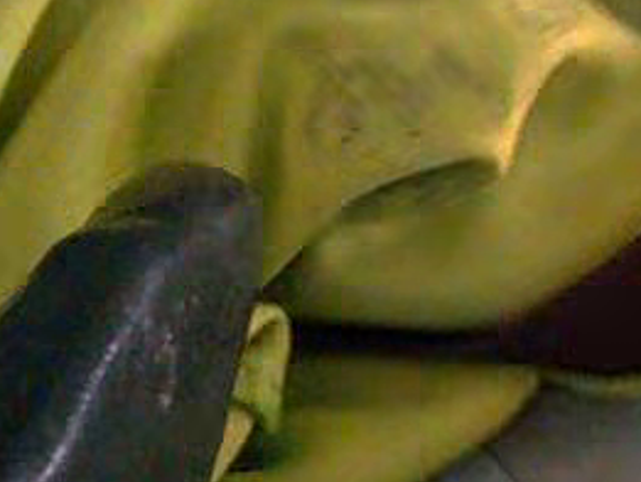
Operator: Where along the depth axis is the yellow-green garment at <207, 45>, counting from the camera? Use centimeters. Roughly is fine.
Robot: about 13 cm
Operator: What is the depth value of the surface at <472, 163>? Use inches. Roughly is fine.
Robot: about 5 in
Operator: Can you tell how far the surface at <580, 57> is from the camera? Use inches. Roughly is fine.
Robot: about 5 in
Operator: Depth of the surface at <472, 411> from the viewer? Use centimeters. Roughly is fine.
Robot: about 15 cm
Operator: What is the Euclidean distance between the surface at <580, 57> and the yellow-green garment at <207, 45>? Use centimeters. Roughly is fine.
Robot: about 5 cm
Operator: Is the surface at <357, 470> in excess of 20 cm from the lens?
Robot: no
